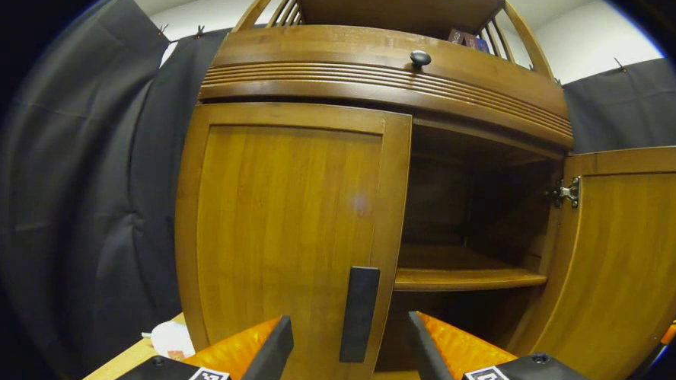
Find the distance between the surface at <196, 59> and the camera. Give it in centimetres. Answer in JSON.
=> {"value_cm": 82.3}
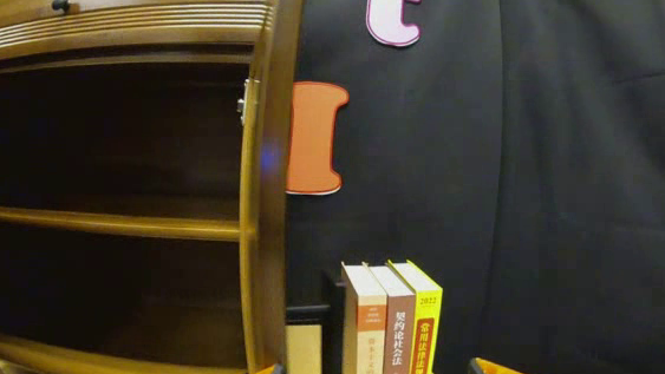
Find the distance between the surface at <494, 30> and the camera. Give it in centimetres. Answer in JSON.
=> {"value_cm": 107.7}
